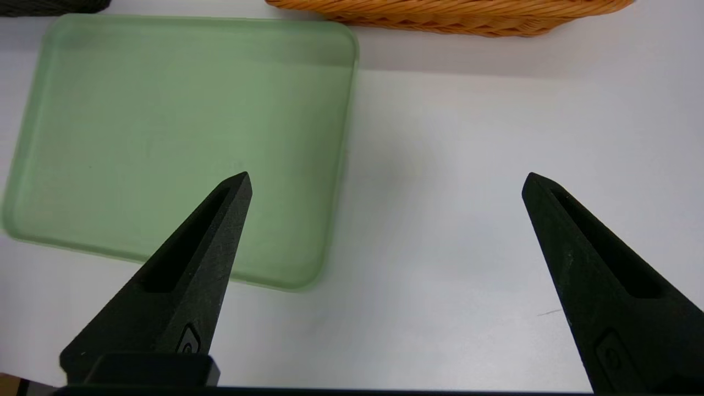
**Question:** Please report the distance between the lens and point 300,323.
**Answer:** 33.3 cm.

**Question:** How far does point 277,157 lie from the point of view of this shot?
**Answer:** 35.9 cm.

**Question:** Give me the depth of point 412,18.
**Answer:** 31.9 cm.

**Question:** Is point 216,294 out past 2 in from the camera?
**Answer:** Yes.

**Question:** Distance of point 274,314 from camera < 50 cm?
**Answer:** Yes.

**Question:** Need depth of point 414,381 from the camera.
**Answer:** 30.9 cm.

